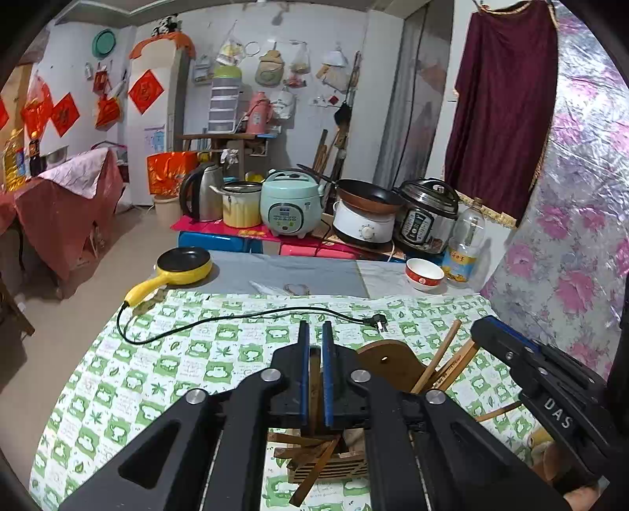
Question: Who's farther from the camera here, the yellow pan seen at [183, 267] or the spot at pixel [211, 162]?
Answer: the spot at pixel [211, 162]

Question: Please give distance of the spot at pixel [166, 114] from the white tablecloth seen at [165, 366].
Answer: 2165 mm

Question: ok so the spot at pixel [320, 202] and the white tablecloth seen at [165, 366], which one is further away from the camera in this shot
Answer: the spot at pixel [320, 202]

